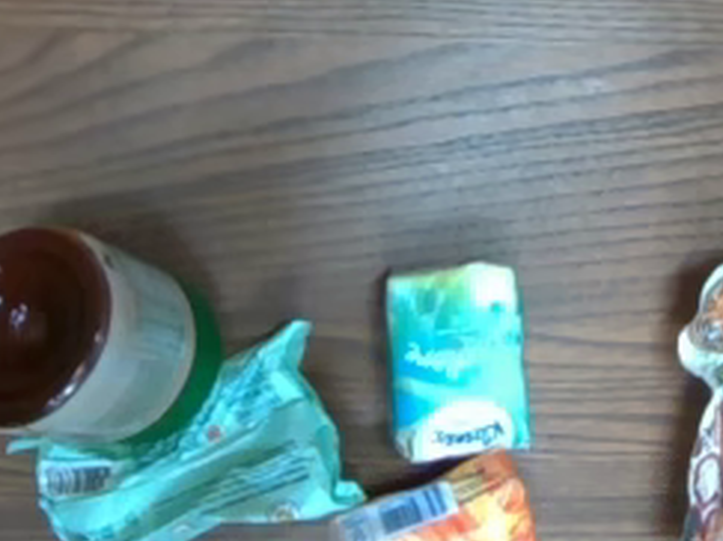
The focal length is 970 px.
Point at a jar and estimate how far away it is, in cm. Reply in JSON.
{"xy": [72, 337], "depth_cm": 29.9}
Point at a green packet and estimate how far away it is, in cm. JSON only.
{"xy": [242, 471], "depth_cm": 36.4}
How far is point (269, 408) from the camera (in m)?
0.369
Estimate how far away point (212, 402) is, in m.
0.367
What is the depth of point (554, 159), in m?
0.416
